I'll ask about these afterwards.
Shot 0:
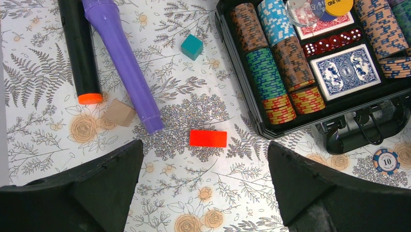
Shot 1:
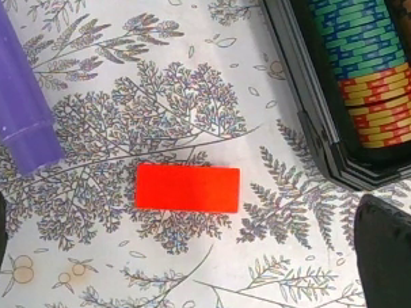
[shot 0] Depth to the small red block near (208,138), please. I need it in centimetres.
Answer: 30.7 centimetres
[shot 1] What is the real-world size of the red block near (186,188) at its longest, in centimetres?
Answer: 5.5 centimetres
